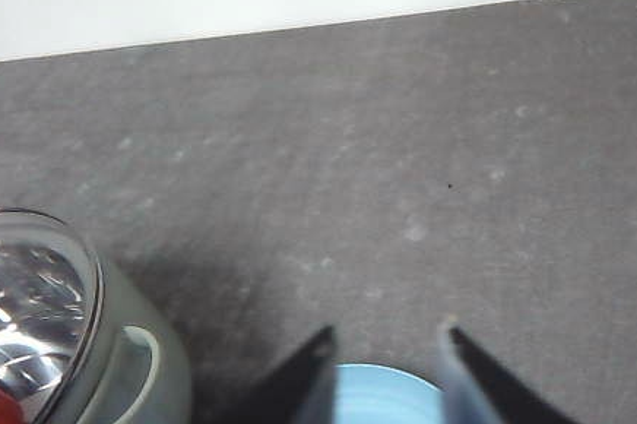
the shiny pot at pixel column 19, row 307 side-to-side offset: 0.252 meters to the left
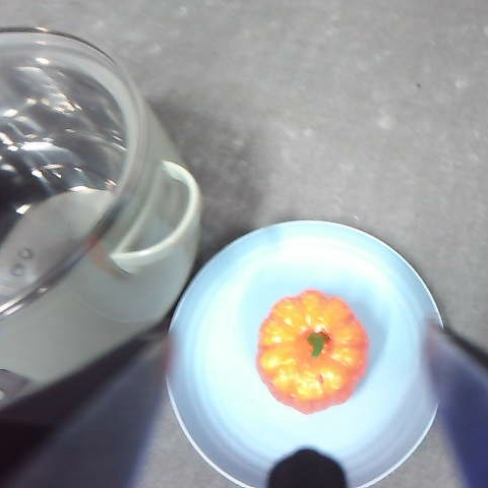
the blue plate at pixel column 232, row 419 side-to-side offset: 0.048 meters to the left
